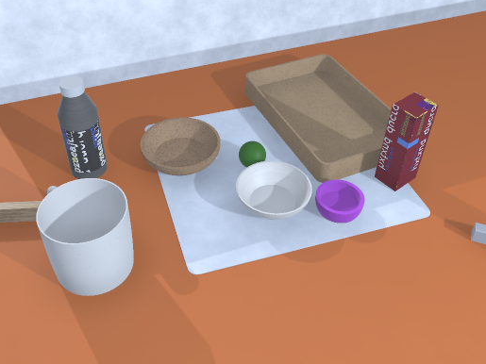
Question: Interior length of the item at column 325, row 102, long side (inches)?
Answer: about 10 in

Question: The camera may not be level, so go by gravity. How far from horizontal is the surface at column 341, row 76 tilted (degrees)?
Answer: about 89 deg

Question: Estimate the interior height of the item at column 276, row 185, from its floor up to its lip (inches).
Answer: about 1 in

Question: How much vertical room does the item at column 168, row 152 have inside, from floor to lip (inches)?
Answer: about 1 in

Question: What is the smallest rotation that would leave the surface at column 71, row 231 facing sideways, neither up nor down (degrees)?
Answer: about 3 deg

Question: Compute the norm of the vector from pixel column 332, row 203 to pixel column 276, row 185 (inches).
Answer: about 3 in

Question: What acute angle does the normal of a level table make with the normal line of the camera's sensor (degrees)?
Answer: about 46 deg

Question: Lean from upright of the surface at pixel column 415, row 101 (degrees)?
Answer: about 90 deg

